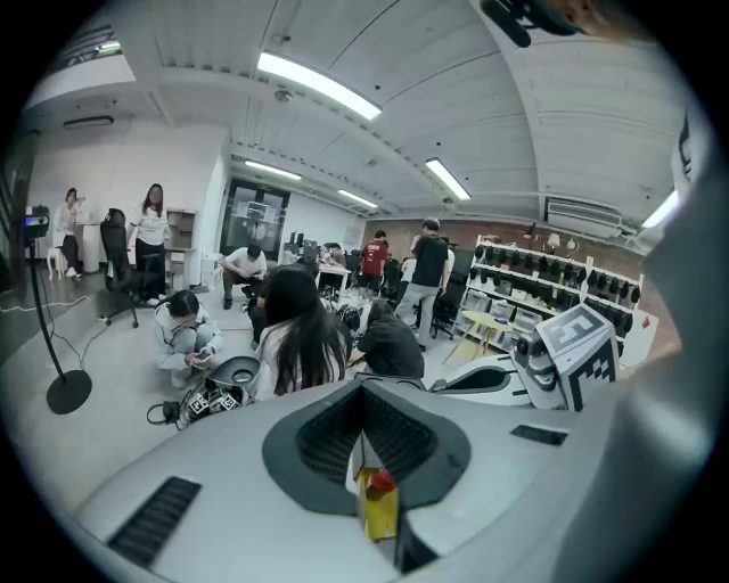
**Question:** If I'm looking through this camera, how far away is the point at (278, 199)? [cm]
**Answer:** about 463.6 centimeters

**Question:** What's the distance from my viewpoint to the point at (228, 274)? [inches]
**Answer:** about 80.0 inches

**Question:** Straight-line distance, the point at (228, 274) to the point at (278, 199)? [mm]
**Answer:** about 3765 millimeters

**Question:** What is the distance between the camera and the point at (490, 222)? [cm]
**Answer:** about 320.2 centimeters

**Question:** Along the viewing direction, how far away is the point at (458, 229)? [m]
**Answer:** about 3.711 meters

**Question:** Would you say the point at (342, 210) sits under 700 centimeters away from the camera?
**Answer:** yes

